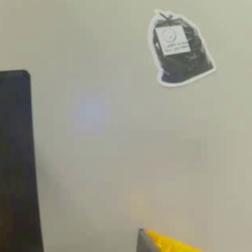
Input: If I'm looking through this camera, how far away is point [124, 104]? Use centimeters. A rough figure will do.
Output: about 15 centimeters
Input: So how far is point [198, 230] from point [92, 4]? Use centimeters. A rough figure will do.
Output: about 19 centimeters
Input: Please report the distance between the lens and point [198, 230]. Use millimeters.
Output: about 163 millimeters
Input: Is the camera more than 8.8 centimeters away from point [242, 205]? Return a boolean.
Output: true
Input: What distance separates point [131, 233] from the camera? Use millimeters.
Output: about 154 millimeters
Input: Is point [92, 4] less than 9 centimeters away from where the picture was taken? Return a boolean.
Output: false
